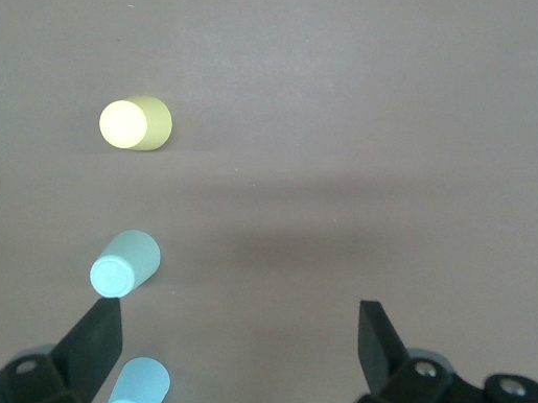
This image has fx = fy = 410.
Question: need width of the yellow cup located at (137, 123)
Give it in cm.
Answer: 6.3

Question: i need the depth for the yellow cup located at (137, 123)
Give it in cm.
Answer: 47.6

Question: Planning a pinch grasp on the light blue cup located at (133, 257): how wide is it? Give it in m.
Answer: 0.065

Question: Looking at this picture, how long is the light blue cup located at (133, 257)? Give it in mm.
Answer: 98

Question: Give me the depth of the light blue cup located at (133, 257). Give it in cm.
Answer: 51.7

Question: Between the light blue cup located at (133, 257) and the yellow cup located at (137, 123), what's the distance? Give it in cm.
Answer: 17.4

